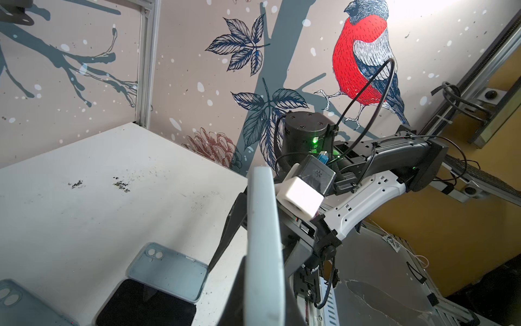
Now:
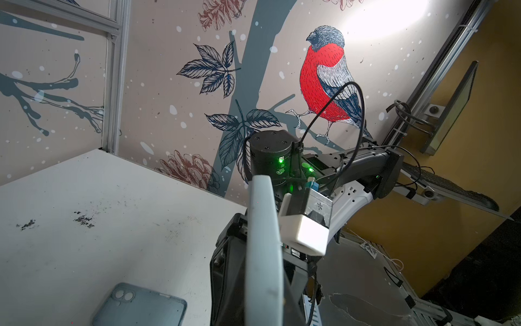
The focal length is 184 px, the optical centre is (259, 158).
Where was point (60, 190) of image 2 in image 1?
[102, 157]
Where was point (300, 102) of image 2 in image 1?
[331, 81]
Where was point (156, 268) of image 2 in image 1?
[182, 234]
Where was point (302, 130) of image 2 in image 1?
[330, 113]
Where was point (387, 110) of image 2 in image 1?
[432, 93]
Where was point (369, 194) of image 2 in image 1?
[403, 185]
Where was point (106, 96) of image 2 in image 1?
[140, 72]
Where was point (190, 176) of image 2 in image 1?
[214, 154]
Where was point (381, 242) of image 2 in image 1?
[406, 237]
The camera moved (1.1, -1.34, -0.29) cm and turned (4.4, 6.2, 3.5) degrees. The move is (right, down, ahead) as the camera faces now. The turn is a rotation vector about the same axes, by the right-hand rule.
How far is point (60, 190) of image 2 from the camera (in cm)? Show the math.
In image 1: (102, 157)
Lens distortion: small
Corrected for the turn = (102, 157) rotated by (-4.4, -6.2, -3.5) degrees = (64, 183)
Shift in y = 183 - 190 = -7 px, too small to triangulate
Depth ~ 50.3 cm
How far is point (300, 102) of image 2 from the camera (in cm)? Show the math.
In image 1: (331, 81)
Lens distortion: small
Corrected for the turn = (331, 81) rotated by (-4.4, -6.2, -3.5) degrees = (303, 96)
Shift in y = 96 - 102 = -6 px, too small to triangulate
Depth ~ 64.3 cm
